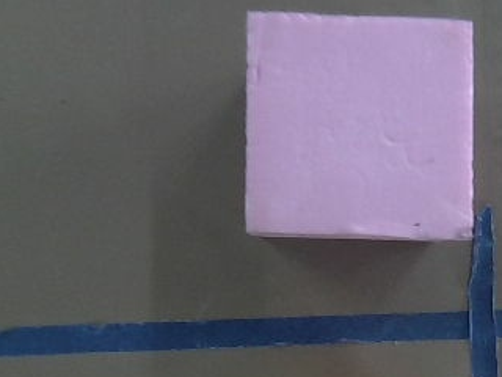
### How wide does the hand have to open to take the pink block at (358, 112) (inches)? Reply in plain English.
Width-wise, the pink block at (358, 112) comes in at 2.4 in.

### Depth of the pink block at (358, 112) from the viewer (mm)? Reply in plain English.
Seen from the camera, the pink block at (358, 112) lies at a depth of 195 mm.

